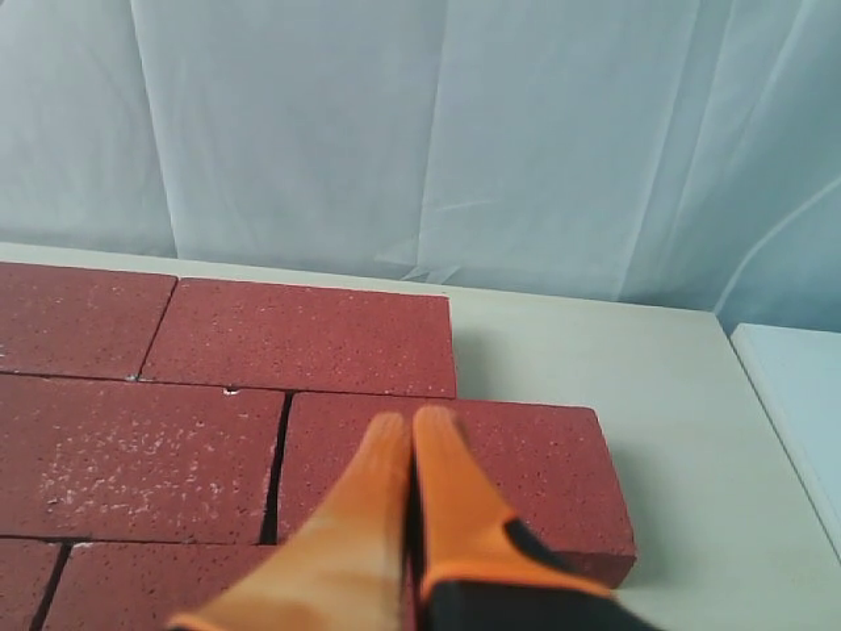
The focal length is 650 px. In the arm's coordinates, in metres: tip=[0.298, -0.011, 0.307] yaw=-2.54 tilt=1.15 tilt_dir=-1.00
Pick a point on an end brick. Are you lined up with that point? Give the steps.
End brick: pixel (524, 455)
Going straight down, the gripper lands: below the picture
Error right in the picture ≈ 0.105 m
Error up in the picture ≈ 0.184 m
Picture right, in the arm's axes = (cos(yaw), sin(yaw)) = (cos(-2.54), sin(-2.54)) = (-0.824, -0.566)
Picture up, in the arm's axes = (-sin(yaw), cos(yaw)) = (0.566, -0.824)
Move = error right × picture right + error up × picture up = 0.105 × (-0.824, -0.566) + 0.184 × (0.566, -0.824) = (0.018, -0.211) m
New position = tip + move = (0.298, -0.011) + (0.018, -0.211) = (0.316, -0.222) m
Length of the move = √(0.018² + (-0.211)²) = 0.212 m
Lined up (within 0.02 m)? 0.212 ≥ 0.02, so no
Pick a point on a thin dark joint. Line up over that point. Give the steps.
Thin dark joint: pixel (277, 463)
Going straight down, the gripper lands: below the picture
Error right in the picture ≈ -0.067 m
Error up in the picture ≈ 0.169 m
Picture right, in the arm's axes = (cos(yaw), sin(yaw)) = (cos(-2.54), sin(-2.54)) = (-0.824, -0.566)
Picture up, in the arm's axes = (-sin(yaw), cos(yaw)) = (0.566, -0.824)
Move = error right × picture right + error up × picture up = -0.067 × (-0.824, -0.566) + 0.169 × (0.566, -0.824) = (0.151, -0.101) m
New position = tip + move = (0.298, -0.011) + (0.151, -0.101) = (0.449, -0.112) m
Length of the move = √(0.151² + (-0.101)²) = 0.182 m
Lined up already (within 0.02 m)? 0.182 ≥ 0.02, so no
